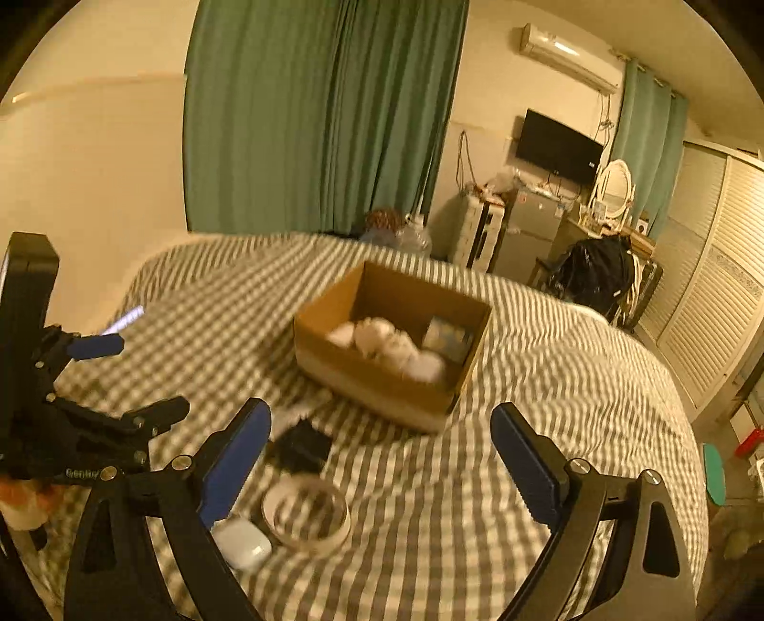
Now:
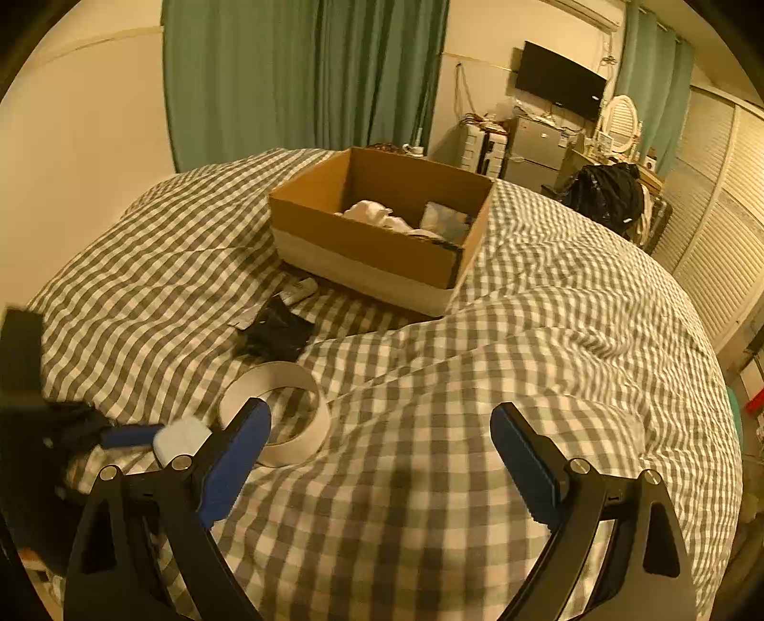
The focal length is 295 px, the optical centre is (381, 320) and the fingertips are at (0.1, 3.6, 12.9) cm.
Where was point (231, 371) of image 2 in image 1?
[266, 476]
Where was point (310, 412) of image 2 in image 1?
[333, 512]
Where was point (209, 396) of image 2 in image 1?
[249, 495]
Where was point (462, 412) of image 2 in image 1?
[452, 525]
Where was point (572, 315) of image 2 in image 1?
[547, 429]
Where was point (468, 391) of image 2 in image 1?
[456, 509]
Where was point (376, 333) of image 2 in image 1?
[383, 445]
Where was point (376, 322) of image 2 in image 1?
[382, 434]
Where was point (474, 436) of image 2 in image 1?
[459, 544]
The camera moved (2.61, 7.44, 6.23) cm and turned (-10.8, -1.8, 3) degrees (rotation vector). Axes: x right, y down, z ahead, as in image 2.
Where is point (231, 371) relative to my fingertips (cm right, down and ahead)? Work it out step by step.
In image 1: (266, 476)
Lens distortion: significant, but it mostly cancels in the depth
With the camera's turn undone = (266, 476) rotated by (10.8, 1.8, -3) degrees = (291, 414)
Parallax in x = 291 − 231 = 60 px
Pixels from centre = 291 − 381 = -90 px
Depth = (focal length × move right − pixels from centre × move ahead) / parallax = (295 × 2.61 − (-90) × 6.23) / 60 = (769.95 − (-560.7)) / 60 = 1330.65 / 60 = 22.2 cm
Right of the camera ≈ -12.6 cm
Down from the camera ≈ 4.3 cm
Offset = (right, down, depth) − fingertips = (-12.6, 4.3, 22.2) − (0.1, 3.6, 12.9) = (-12.7, 0.7, 9.3) cm
Would the fingertips close on that exact spot? no
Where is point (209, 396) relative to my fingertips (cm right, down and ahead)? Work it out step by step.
In image 1: (249, 495)
Lens distortion: significant, but it mostly cancels in the depth
With the camera's turn undone = (249, 495) rotated by (10.8, 1.8, -3) degrees = (278, 431)
Parallax in x = 278 − 209 = 69 px
Pixels from centre = 278 − 381 = -103 px
Depth = (focal length × move right − pixels from centre × move ahead) / parallax = (295 × 2.61 − (-103) × 6.23) / 69 = (769.95 − (-641.69)) / 69 = 1411.64 / 69 = 20.5 cm
Right of the camera ≈ -14.0 cm
Down from the camera ≈ 6.1 cm
Offset = (right, down, depth) − fingertips = (-14.0, 6.1, 20.5) − (0.1, 3.6, 12.9) = (-14.1, 2.5, 7.6) cm
Would the fingertips close on that exact spot? no
